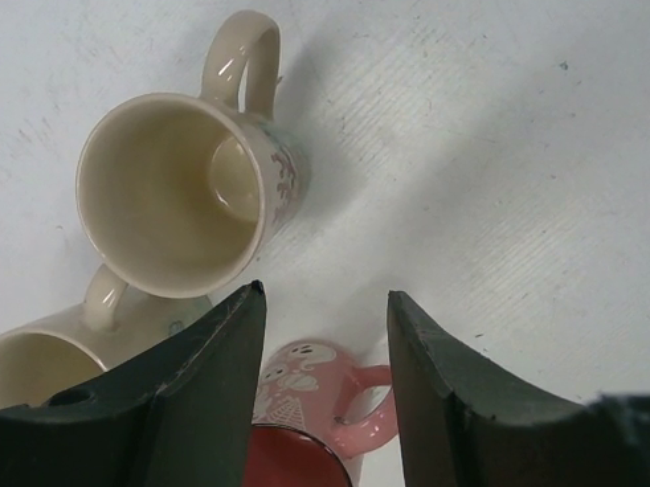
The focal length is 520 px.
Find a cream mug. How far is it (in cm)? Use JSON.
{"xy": [188, 181], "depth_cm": 32.7}
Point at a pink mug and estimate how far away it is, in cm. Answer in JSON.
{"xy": [303, 466], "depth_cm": 36.5}
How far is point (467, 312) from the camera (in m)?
0.362
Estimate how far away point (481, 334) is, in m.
0.364
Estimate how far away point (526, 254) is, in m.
0.348
